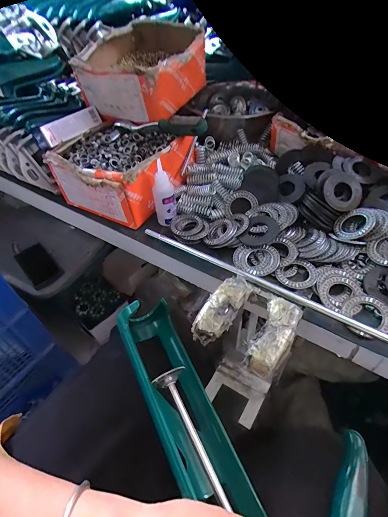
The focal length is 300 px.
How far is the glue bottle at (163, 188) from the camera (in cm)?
35.5
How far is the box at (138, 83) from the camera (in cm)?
43.8
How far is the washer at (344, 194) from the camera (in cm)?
33.8
